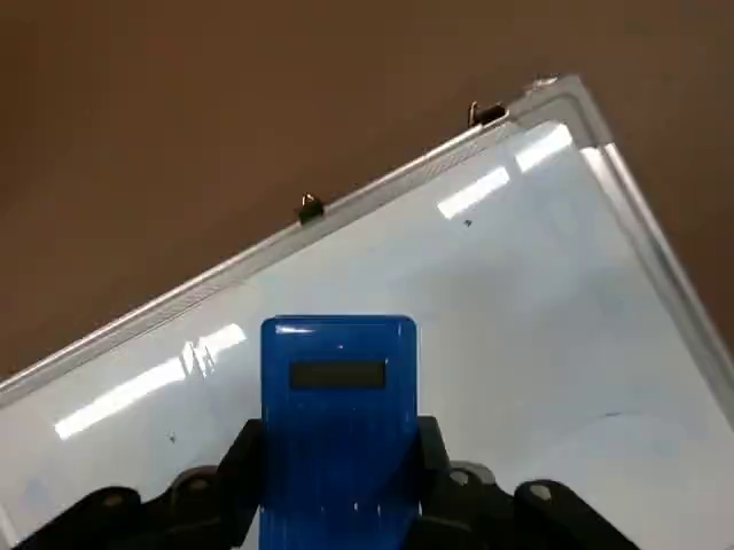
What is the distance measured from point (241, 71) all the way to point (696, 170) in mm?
293

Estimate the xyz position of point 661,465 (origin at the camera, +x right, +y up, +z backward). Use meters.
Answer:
(0.174, -0.112, -0.261)

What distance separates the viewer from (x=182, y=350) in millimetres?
283

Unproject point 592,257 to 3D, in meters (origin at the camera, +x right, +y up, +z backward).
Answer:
(0.134, 0.012, -0.265)

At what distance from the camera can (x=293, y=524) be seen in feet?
0.429

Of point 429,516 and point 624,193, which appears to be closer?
point 429,516

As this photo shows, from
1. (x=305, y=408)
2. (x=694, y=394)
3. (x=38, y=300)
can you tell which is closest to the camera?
(x=305, y=408)

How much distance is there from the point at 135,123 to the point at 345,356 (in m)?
0.252

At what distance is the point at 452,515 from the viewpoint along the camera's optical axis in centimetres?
9.0

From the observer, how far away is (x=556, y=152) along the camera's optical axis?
0.265m

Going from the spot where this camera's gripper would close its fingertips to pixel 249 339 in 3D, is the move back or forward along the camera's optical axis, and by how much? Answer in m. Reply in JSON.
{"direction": "forward", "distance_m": 0.124}

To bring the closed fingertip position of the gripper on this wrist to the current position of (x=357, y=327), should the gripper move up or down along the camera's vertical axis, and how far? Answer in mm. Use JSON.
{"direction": "up", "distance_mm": 39}

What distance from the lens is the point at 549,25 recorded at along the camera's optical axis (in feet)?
0.902

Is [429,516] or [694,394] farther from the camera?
[694,394]

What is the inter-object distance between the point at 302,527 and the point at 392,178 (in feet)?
0.669

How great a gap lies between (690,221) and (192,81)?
0.328 m

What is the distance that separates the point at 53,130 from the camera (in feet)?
0.976

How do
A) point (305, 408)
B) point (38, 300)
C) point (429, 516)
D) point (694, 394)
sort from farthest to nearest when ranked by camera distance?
point (38, 300), point (694, 394), point (305, 408), point (429, 516)

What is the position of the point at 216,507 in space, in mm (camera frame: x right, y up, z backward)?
(-34, -51, -97)

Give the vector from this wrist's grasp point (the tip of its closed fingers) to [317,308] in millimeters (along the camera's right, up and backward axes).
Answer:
(-23, 35, -122)

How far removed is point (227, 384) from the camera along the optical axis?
0.281 meters

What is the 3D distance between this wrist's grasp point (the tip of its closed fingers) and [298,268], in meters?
0.141

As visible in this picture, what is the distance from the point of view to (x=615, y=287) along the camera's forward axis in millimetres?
263

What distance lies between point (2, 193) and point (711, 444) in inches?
18.79

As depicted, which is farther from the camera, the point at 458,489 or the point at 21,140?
the point at 21,140

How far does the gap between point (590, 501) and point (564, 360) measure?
8.7cm

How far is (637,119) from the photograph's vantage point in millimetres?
272
